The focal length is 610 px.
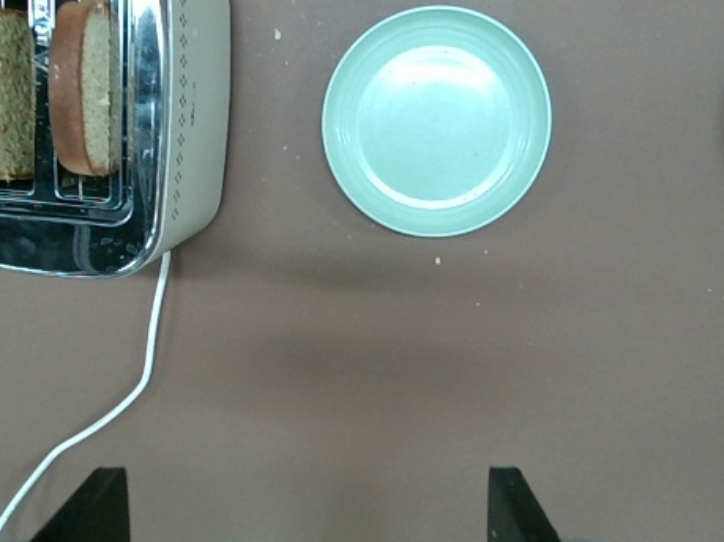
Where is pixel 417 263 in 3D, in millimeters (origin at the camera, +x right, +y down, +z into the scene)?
(52, -7, 584)

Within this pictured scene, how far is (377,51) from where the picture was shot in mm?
524

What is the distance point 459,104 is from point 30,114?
1.123ft

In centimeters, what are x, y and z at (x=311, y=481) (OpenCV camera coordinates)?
(-5.3, 22.1, 64.7)

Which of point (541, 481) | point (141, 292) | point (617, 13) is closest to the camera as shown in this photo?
point (617, 13)

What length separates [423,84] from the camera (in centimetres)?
53.6

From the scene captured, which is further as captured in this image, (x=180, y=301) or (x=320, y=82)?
(x=180, y=301)

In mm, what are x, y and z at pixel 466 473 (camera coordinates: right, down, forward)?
(107, 209, 639)

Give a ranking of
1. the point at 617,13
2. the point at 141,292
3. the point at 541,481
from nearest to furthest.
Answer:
the point at 617,13 → the point at 141,292 → the point at 541,481

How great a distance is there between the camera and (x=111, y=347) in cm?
61.5

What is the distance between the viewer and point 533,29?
52.8 cm

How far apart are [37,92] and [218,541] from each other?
1.657 ft

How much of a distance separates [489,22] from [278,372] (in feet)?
1.250

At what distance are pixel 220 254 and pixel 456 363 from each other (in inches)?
10.03

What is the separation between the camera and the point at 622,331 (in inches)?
23.44

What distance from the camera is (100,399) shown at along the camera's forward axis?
2.068ft

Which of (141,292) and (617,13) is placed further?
(141,292)

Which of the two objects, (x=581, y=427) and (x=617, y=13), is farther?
(x=581, y=427)

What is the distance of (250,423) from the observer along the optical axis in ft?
2.073

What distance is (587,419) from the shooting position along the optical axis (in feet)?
2.033

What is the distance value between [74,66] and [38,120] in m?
0.074

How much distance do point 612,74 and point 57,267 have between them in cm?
47.7

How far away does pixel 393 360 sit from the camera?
24.01 inches
